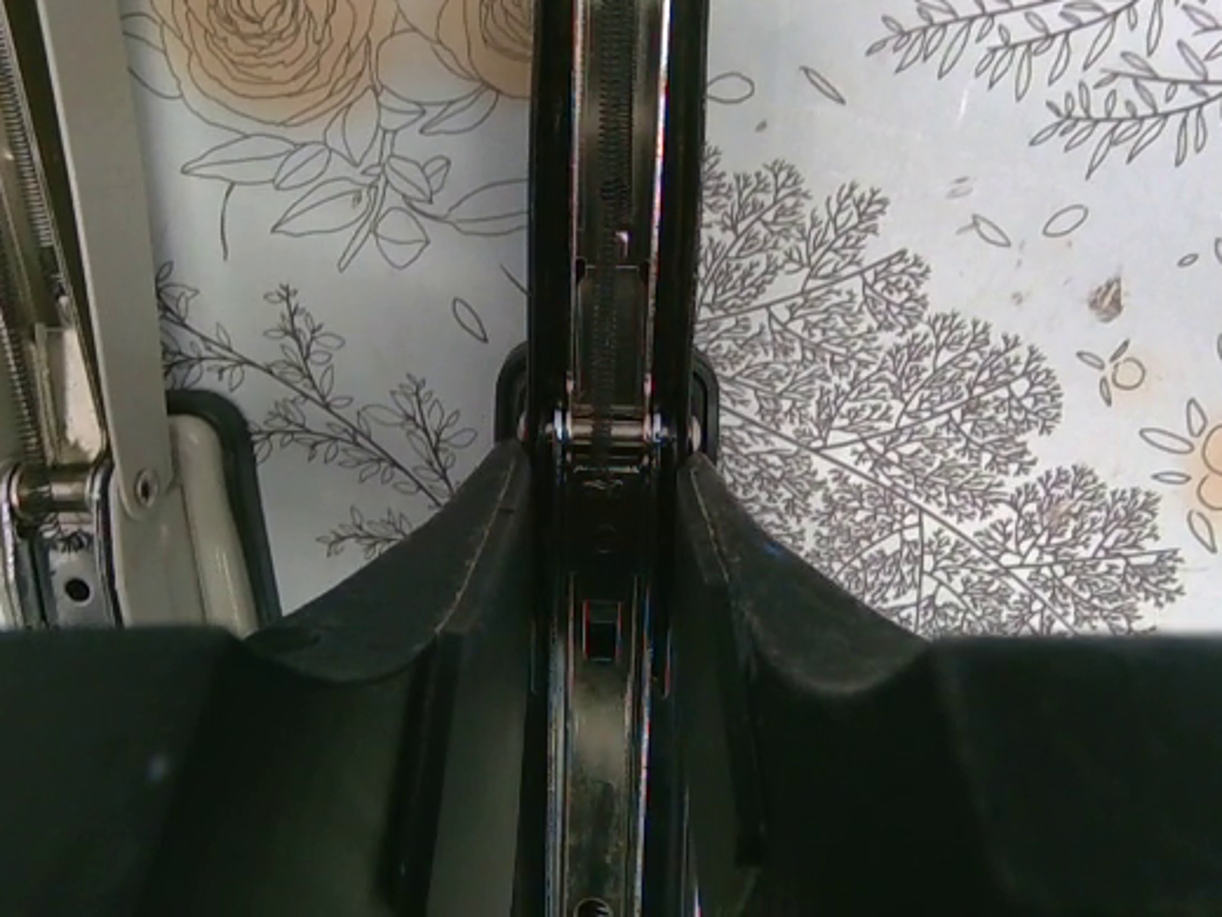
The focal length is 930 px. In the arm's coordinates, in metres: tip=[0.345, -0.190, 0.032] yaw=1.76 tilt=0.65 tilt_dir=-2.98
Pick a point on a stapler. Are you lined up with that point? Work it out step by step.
Stapler: pixel (588, 699)
Spot straight below the gripper: (605, 472)
Gap right in the image ≈ -0.003 m
Gap up in the image ≈ -0.031 m
Image right, in the arm's axes = (cos(yaw), sin(yaw)) = (cos(1.76), sin(1.76)) = (-0.188, 0.982)
Image up, in the arm's axes = (-sin(yaw), cos(yaw)) = (-0.982, -0.188)
Move = gap right × image right + gap up × image up = -0.003 × (-0.188, 0.982) + (-0.031) × (-0.982, -0.188) = (0.031, 0.003) m
Goal = tip + move = (0.345, -0.190) + (0.031, 0.003) = (0.376, -0.187) m
Length of the move = √(0.031² + 0.003²) = 0.031 m
Lined up (within 0.02 m)? 0.031 ≥ 0.02, so no
